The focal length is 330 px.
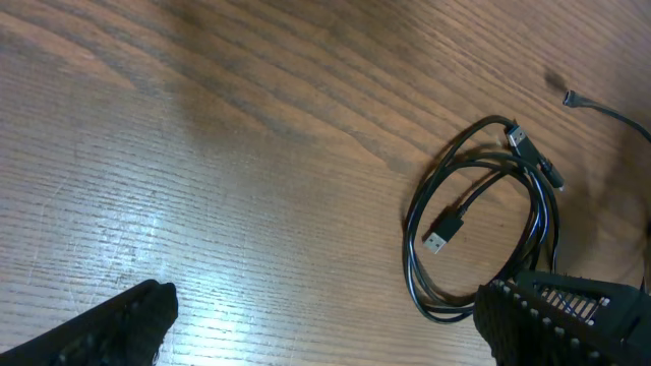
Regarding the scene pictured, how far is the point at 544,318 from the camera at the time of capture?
2.83 inches

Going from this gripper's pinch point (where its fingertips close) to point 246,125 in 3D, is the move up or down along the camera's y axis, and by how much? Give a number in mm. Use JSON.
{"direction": "up", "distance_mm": 69}

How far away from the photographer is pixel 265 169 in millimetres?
209

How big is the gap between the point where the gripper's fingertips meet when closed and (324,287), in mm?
153

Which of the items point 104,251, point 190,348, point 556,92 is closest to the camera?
point 104,251

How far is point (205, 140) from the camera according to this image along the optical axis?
19.4 centimetres

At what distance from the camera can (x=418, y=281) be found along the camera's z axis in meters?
0.266

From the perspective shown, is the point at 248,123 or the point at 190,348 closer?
the point at 248,123

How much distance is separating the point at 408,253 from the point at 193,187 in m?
0.161

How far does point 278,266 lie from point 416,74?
16.3cm

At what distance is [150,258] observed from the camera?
0.653 feet

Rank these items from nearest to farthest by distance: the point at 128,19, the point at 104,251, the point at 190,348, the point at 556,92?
1. the point at 128,19
2. the point at 104,251
3. the point at 190,348
4. the point at 556,92

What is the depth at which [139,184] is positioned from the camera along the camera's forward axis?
0.188 metres

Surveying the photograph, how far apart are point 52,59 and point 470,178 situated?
0.276 m

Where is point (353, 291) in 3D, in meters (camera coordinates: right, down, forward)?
(0.020, 0.082, 0.251)

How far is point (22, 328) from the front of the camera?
186 mm

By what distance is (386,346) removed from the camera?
10.80 inches

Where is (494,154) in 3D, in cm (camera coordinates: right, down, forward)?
(13.2, -2.3, 25.9)

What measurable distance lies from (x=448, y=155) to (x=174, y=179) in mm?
187

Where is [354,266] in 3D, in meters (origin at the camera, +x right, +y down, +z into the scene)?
(0.020, 0.062, 0.246)

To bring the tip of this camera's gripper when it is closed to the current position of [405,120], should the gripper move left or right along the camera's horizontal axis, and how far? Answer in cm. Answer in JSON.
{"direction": "right", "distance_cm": 5.5}

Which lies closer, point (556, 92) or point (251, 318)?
point (251, 318)

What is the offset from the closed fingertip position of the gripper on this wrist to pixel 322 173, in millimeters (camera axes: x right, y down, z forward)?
(-2, -41, 126)

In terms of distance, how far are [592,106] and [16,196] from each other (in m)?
0.417

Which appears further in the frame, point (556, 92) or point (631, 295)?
point (556, 92)

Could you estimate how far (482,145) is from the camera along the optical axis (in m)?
0.259

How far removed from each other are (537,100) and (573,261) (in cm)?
17.7
